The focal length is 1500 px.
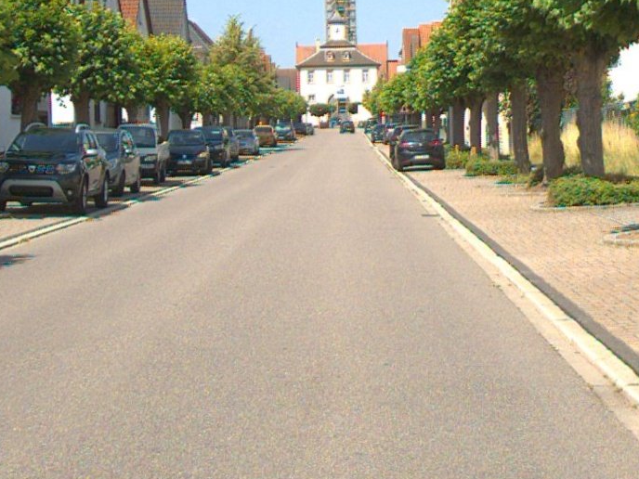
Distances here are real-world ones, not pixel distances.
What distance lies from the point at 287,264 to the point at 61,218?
1160 centimetres

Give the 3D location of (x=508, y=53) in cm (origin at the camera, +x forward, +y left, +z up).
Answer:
(3009, -383, 359)

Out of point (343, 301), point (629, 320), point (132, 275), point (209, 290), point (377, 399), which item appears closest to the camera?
point (377, 399)

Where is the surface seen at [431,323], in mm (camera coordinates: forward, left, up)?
(11705, -875, -623)

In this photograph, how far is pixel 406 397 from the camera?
8.53 meters

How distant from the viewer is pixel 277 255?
17713 millimetres

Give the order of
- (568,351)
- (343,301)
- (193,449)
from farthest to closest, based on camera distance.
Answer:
(343,301)
(568,351)
(193,449)

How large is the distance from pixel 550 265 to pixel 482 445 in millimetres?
9184

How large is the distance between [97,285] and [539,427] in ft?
26.5

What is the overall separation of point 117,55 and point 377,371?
3359 centimetres

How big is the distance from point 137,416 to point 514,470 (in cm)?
215

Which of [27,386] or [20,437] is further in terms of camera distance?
[27,386]

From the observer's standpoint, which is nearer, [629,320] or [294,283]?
[629,320]

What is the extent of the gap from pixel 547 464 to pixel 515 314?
218 inches

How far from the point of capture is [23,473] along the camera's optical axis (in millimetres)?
6611

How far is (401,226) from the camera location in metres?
23.3

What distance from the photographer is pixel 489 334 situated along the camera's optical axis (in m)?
11.1

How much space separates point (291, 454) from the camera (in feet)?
22.9

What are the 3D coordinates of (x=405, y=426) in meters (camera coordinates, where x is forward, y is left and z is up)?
(7.65, -0.43, -0.90)

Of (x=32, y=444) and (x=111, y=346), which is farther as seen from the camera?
(x=111, y=346)

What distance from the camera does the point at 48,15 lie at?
32662 mm

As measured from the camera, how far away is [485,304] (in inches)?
513

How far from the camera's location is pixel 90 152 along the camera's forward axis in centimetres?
2963
